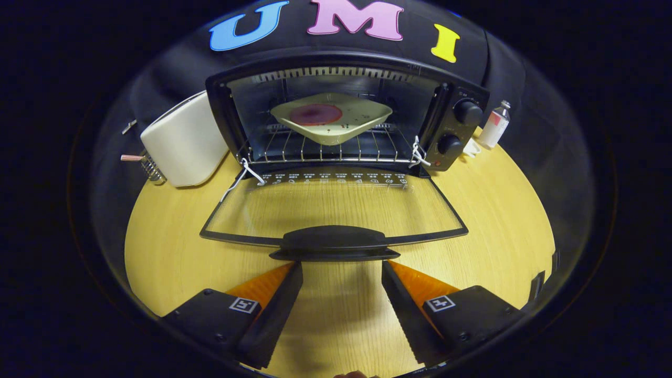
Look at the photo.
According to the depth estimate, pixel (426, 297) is 7.5 cm from the camera.
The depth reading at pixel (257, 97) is 18.8 cm.
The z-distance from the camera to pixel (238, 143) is 19.4 cm.
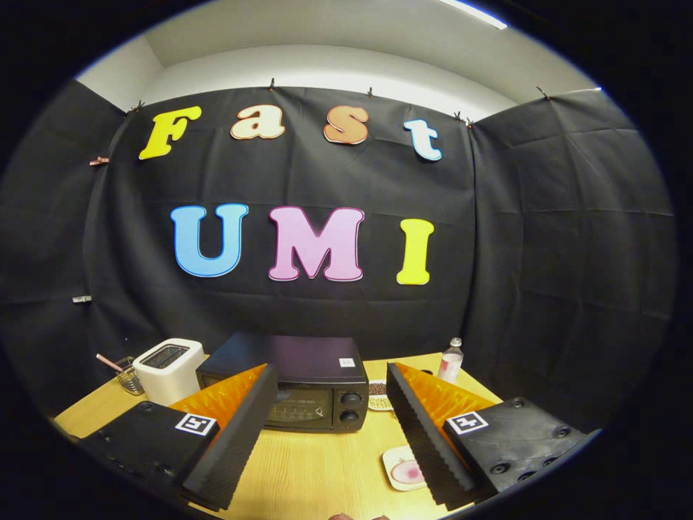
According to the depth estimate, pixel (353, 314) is 91.8 cm from the camera.
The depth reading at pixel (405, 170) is 98.6 cm.
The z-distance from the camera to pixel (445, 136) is 105.1 cm.
